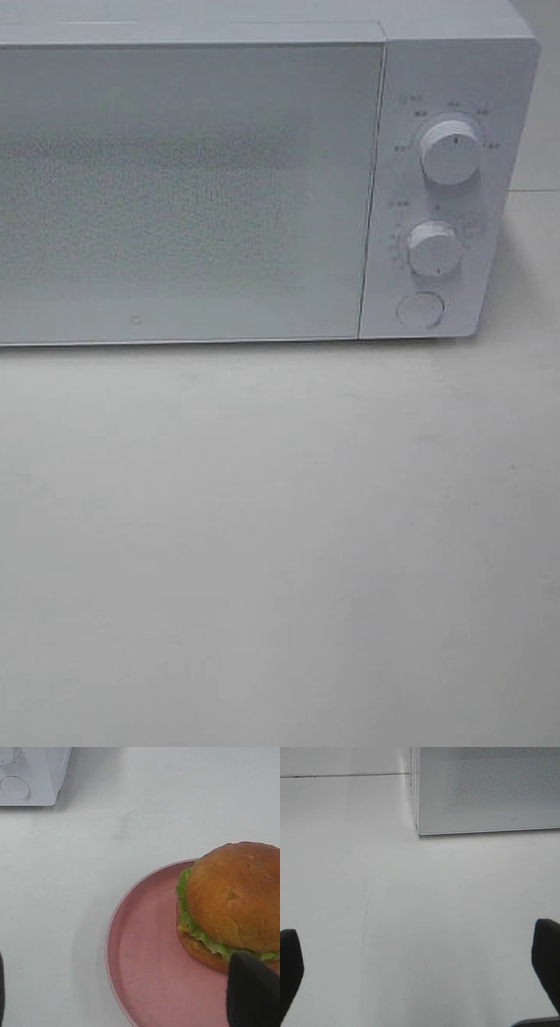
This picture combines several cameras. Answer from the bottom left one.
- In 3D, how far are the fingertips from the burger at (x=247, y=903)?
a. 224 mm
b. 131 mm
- a
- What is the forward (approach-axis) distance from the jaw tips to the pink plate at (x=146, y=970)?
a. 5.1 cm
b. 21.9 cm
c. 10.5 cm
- b
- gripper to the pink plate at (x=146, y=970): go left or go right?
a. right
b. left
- a
